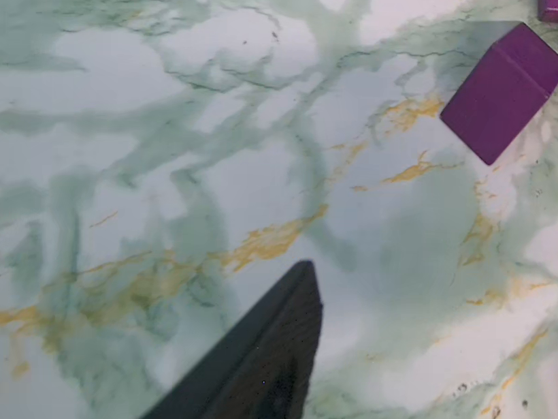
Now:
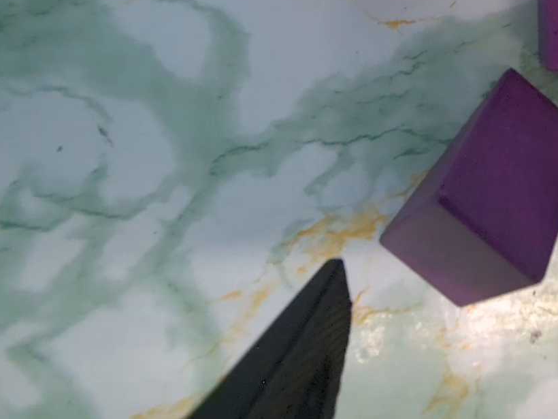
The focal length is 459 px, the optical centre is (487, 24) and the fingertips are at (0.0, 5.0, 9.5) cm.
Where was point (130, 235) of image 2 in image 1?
[278, 100]
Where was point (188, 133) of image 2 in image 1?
[327, 41]
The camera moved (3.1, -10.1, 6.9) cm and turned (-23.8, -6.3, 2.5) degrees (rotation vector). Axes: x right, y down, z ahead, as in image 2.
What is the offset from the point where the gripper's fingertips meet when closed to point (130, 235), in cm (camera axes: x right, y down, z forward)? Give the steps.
Same point in image 1: (278, 100)
Lens distortion: small
Corrected for the turn = (278, 100) rotated by (23.8, 6.3, -2.5) degrees = (333, -85)
Shift in y = -85 - 235 = -320 px
Pixels from centre = -85 - 24 = -109 px
Depth = (focal length · move down - pixels from centre · move ahead) / shift = (459 · (-10.1) - (-109) · 6.9) / (-320) = (-4635.9 - (-752.1)) / (-320) = -3883.8 / (-320) = 12.1 cm
Right of the camera ≈ -9.5 cm
Down from the camera ≈ 5.3 cm
From the fingertips = (right, down, depth) - fingertips = (-9.5, 5.3, 12.1) - (0.0, 5.0, 9.5) = (-9.5, 0.3, 2.6) cm
Would the fingertips close on that exact spot? no
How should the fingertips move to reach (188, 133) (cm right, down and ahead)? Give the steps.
Same point in image 1: (327, 41)
Lens distortion: small
Corrected for the turn = (327, 41) rotated by (23.8, 6.3, -2.5) degrees = (370, -149)
Shift in y = -149 - 133 = -282 px
Pixels from centre = -149 - 24 = -173 px
Depth = (focal length · move down - pixels from centre · move ahead) / shift = (459 · (-10.1) - (-173) · 6.9) / (-282) = (-4635.9 - (-1193.7)) / (-282) = -3442.2 / (-282) = 12.2 cm
Right of the camera ≈ -8.0 cm
Down from the camera ≈ 2.7 cm
From the fingertips = (right, down, depth) - fingertips = (-8.0, 2.7, 12.2) - (0.0, 5.0, 9.5) = (-8.0, -2.3, 2.7) cm
Would the fingertips close on that exact spot? no
